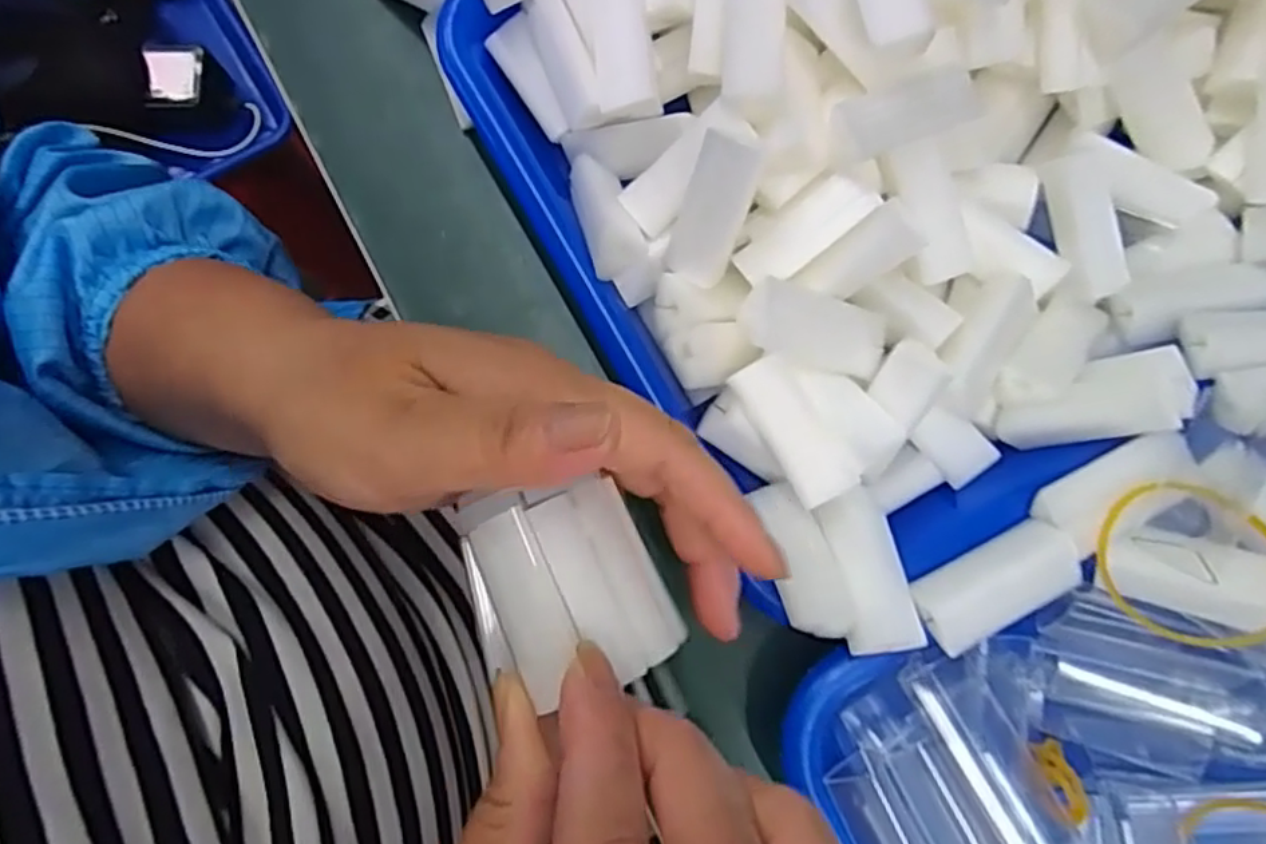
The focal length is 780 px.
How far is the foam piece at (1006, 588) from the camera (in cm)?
22.3
